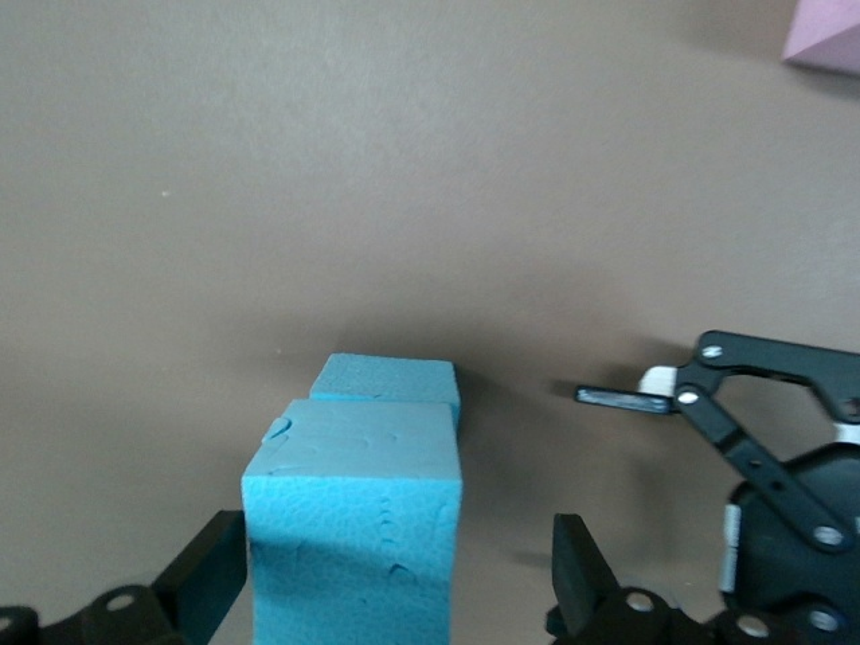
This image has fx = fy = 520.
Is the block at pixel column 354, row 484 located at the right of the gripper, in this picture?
no
